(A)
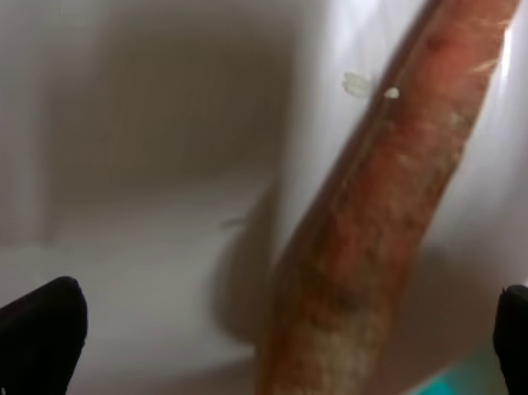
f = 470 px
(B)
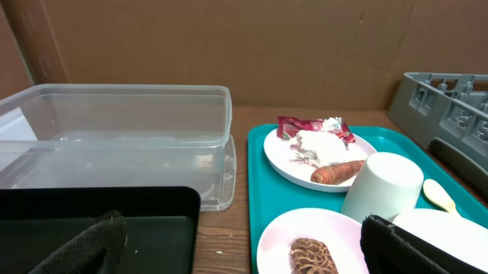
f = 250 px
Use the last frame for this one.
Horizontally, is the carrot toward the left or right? right
